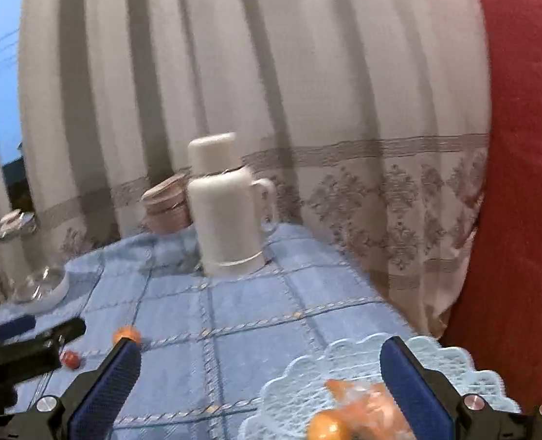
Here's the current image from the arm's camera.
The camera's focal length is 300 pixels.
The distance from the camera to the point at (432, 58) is 71.7 centimetres.
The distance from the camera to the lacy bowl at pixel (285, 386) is 22.4 centimetres.
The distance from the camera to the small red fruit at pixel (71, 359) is 31.1 centimetres.
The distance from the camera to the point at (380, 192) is 81.0 centimetres.
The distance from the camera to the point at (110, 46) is 54.8 centimetres.
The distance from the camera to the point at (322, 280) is 46.9 centimetres.
